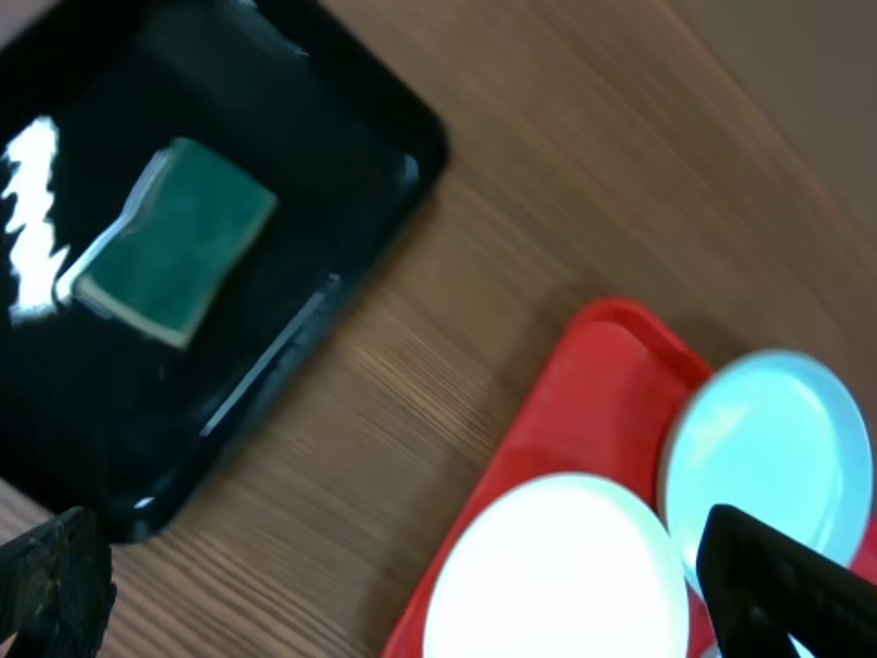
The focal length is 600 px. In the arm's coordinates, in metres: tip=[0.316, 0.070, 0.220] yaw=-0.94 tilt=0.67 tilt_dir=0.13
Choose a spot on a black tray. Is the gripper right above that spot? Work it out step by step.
Black tray: pixel (101, 413)
Where the gripper would land: (244, 445)
Error right in the image ≈ -0.069 m
Error up in the image ≈ 0.016 m
Image right, in the arm's axes = (cos(yaw), sin(yaw)) = (cos(-0.94), sin(-0.94)) = (0.590, -0.808)
Image up, in the arm's axes = (-sin(yaw), cos(yaw)) = (0.808, 0.590)
Move = error right × image right + error up × image up = -0.069 × (0.590, -0.808) + 0.016 × (0.808, 0.590) = (-0.028, 0.065) m
Target = tip + move = (0.316, 0.070) + (-0.028, 0.065) = (0.288, 0.135) m
Length of the move = √((-0.028)² + 0.065²) = 0.071 m
Lined up (within 0.02 m)? 0.071 ≥ 0.02, so no
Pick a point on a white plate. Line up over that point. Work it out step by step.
White plate: pixel (560, 583)
Where the gripper would land: (244, 445)
Error right in the image ≈ 0.193 m
Error up in the image ≈ -0.088 m
Image right, in the arm's axes = (cos(yaw), sin(yaw)) = (cos(-0.94), sin(-0.94)) = (0.590, -0.808)
Image up, in the arm's axes = (-sin(yaw), cos(yaw)) = (0.808, 0.590)
Move = error right × image right + error up × image up = 0.193 × (0.590, -0.808) + (-0.088) × (0.808, 0.590) = (0.043, -0.208) m
Target = tip + move = (0.316, 0.070) + (0.043, -0.208) = (0.359, -0.138) m
Length of the move = √(0.043² + (-0.208)²) = 0.212 m
Lined up before the move (within 0.02 m)? 0.212 ≥ 0.02, so no
